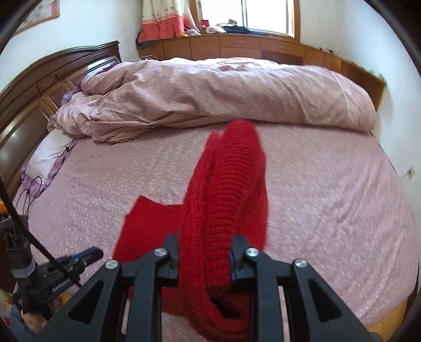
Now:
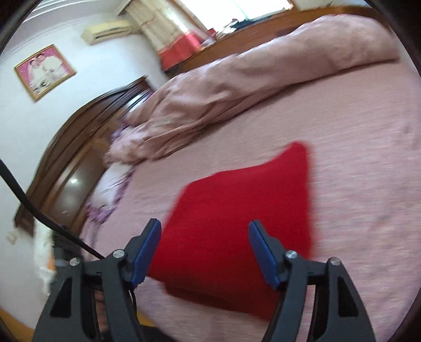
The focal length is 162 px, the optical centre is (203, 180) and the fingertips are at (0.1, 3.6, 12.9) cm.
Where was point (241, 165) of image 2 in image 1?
[178, 186]
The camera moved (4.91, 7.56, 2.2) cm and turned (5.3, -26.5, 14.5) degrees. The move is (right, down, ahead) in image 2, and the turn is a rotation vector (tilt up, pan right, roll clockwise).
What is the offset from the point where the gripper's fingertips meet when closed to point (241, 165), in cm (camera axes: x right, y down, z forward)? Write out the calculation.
Same point in image 1: (178, 186)
Lens distortion: small
With the camera's turn undone = (178, 186) rotated by (-5.3, 26.5, -14.5) degrees = (259, 198)
Disparity in y = 198 - 165 = 33 px
Pixels from centre = 198 - 180 = 18 px
Depth = (focal length * move down - pixels from centre * move ahead) / disparity = (162 * 7.56 - 18 * 2.2) / 33 = (1224.72 - 39.6) / 33 = 1185.12 / 33 = 35.9 cm
Right of the camera = (x - centre x) * depth / focal length = (241 - 203) * 35.9 / 162 = 8.4 cm
Down from the camera = (y - centre y) * depth / focal length = (165 - 180) * 35.9 / 162 = -3.3 cm
From the fingertips = (right, down, depth) - fingertips = (8.4, -3.3, 35.9) - (0.1, 3.6, 12.9) = (8.3, -6.9, 23.0) cm
Would the fingertips close on that exact spot? no
